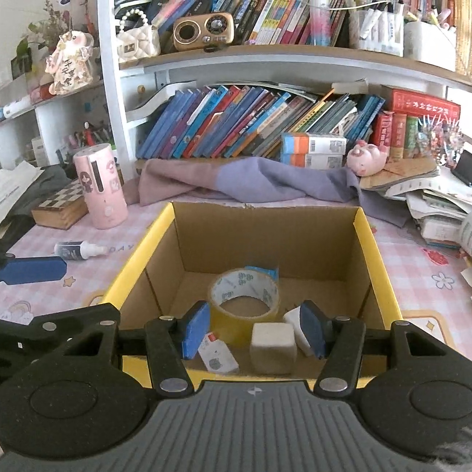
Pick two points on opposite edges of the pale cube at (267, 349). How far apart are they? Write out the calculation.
True size ~ 4.4 cm
Opposite edges: (249, 349), (297, 349)
Size in pixels = 297 - 249 = 48 px
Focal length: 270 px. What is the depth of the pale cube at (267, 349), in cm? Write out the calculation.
Distance from the camera = focal length * true size / size in pixels = 270 * 4.4 / 48 = 24.8 cm
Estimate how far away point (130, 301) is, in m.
0.235
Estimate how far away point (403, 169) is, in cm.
51.9
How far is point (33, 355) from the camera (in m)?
0.078
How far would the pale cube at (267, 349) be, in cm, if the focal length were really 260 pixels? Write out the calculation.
Distance from the camera = focal length * true size / size in pixels = 260 * 4.4 / 48 = 23.8 cm
